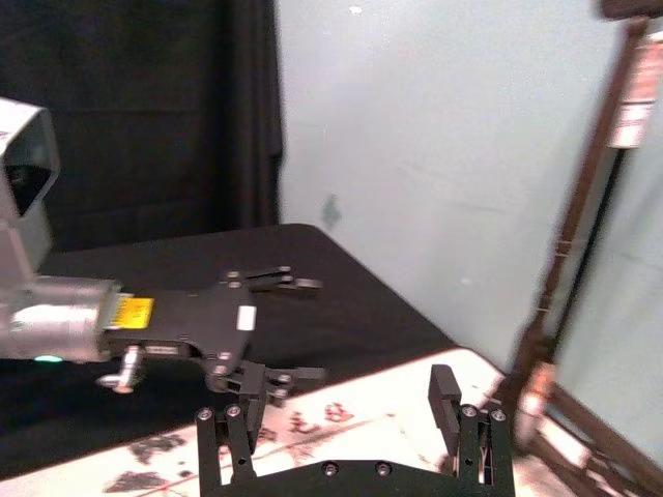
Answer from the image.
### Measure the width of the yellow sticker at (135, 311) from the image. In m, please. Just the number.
0.021

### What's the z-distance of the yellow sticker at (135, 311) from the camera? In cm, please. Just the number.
27.3

